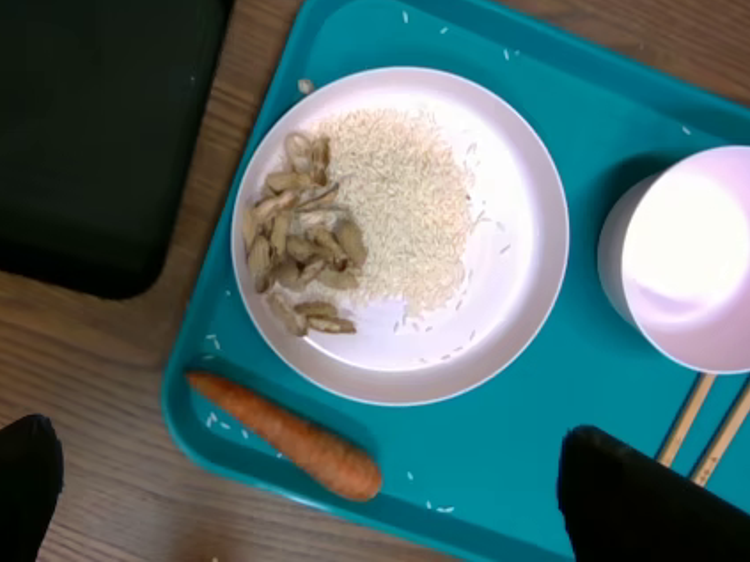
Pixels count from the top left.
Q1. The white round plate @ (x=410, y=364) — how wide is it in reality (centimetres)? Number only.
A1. 18.7

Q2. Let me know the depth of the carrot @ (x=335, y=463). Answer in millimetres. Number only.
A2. 320

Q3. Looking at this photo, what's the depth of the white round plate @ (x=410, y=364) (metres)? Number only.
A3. 0.340

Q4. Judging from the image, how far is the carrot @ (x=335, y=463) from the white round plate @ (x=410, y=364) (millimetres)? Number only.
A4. 71

